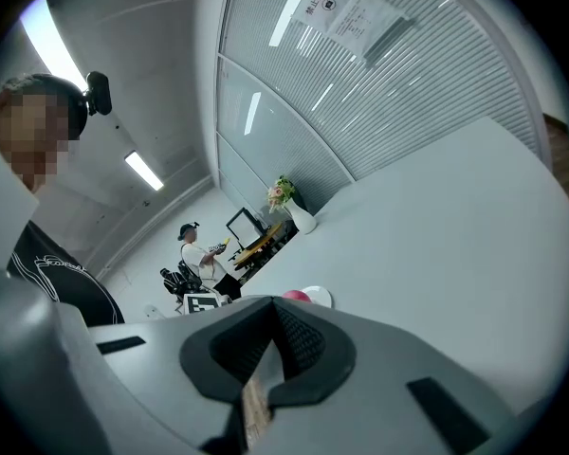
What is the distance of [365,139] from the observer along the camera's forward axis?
2.331 ft

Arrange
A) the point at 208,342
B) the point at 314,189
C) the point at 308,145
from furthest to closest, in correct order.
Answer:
the point at 314,189 → the point at 308,145 → the point at 208,342

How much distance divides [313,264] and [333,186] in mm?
894

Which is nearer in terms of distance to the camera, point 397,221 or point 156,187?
point 397,221

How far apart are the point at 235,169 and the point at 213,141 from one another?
0.616 metres

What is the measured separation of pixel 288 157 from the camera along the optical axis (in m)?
1.278

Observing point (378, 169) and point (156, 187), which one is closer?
point (378, 169)

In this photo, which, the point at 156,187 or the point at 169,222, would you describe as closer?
the point at 156,187

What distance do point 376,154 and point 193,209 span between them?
14.254 feet

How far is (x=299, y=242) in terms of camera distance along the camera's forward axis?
750 millimetres

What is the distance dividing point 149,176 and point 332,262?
317.3 centimetres

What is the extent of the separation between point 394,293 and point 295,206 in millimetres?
618

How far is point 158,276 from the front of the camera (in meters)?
3.022

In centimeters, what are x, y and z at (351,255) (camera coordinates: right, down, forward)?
(17.3, 7.2, 35.0)

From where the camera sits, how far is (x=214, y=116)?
59.79 inches

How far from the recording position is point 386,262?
248mm

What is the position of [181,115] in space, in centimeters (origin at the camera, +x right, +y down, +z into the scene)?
(-209.1, -235.1, 209.6)

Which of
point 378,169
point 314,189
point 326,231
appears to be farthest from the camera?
point 314,189

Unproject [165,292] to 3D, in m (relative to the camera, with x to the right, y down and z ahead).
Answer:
(-3.233, 1.782, 2.987)

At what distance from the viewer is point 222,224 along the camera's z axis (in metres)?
3.845

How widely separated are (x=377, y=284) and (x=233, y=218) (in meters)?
1.847

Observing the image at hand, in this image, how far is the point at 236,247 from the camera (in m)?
3.835

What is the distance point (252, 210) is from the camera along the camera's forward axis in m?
3.060
